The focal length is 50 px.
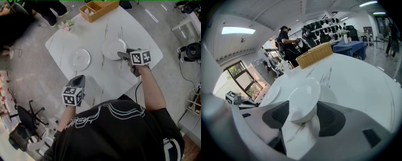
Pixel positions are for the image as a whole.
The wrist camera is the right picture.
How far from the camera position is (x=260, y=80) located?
214.2cm

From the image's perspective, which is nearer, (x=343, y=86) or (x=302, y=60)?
(x=343, y=86)

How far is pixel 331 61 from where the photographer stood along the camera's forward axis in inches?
10.11

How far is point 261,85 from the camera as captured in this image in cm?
231.8

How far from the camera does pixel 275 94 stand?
0.896 feet

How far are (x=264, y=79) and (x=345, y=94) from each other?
113.59 inches

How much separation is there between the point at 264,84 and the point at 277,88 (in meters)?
2.726

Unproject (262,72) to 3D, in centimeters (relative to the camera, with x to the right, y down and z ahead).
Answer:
(-213.7, -31.9, 208.6)

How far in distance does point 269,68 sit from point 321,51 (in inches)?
106.07

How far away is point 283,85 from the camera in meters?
0.330

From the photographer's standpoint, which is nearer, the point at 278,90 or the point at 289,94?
the point at 289,94

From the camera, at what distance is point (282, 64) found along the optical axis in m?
0.370

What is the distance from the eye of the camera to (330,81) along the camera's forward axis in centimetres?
16.2

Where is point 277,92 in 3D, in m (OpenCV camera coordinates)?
(-0.161, 0.087, 0.280)

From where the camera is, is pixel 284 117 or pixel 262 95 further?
pixel 262 95

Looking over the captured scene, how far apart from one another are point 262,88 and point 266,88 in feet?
1.574

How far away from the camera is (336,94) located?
0.116 m
